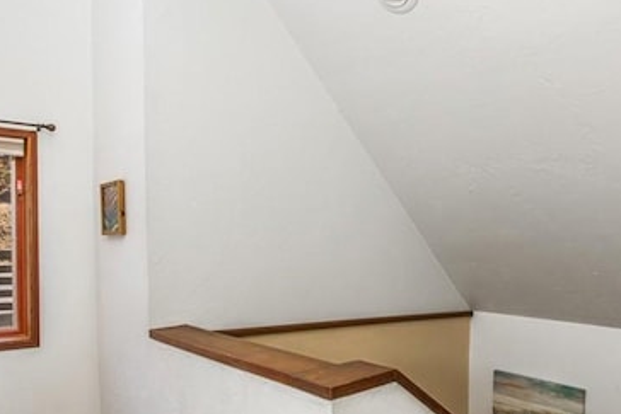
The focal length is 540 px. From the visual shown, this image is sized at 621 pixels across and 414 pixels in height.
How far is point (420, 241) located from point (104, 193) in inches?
80.5

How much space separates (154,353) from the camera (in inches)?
98.0

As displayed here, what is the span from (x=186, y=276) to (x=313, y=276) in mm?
818

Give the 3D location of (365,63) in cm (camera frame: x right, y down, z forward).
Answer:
(29, -75, 288)

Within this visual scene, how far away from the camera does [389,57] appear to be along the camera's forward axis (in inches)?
108

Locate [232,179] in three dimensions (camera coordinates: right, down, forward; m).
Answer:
(-0.41, -0.14, 2.84)

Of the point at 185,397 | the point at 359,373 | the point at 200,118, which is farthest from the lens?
the point at 200,118

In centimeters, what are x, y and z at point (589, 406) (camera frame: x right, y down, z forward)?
(178, 128, 336)

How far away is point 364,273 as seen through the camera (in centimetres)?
340

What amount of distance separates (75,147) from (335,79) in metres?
1.55

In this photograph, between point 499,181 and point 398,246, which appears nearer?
point 499,181

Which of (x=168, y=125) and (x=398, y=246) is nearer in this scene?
(x=168, y=125)

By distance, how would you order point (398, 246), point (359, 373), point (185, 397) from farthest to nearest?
point (398, 246) > point (185, 397) > point (359, 373)

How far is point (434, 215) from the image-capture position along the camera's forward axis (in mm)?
3420

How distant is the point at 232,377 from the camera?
1.97m

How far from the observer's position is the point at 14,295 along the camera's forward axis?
3.00 m

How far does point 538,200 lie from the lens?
2.80 meters

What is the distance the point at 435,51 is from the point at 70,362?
2.60 meters

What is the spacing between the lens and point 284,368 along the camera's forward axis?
173 cm

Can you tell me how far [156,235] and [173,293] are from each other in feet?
0.97

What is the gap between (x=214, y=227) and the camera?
2.75 m

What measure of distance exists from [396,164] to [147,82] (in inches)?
59.2

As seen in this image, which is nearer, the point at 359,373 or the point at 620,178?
the point at 359,373
